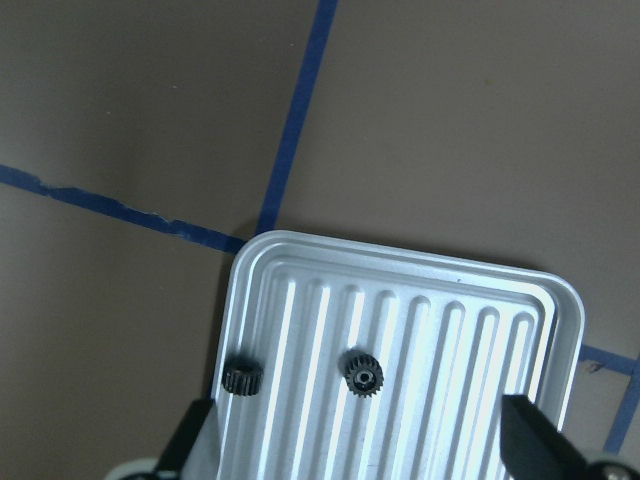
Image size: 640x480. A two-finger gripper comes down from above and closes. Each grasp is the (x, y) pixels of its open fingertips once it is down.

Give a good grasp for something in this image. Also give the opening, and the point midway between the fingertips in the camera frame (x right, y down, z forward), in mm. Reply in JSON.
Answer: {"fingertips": [[391, 222], [392, 280]], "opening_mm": 33, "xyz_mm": [40, 7, 265]}

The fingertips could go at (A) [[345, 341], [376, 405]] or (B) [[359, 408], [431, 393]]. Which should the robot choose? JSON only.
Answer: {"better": "A", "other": "misses"}

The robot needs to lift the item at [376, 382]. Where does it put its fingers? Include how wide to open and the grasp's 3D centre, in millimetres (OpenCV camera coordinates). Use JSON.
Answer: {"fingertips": [[327, 378], [400, 365]], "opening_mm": 43, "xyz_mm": [25, 77, 272]}

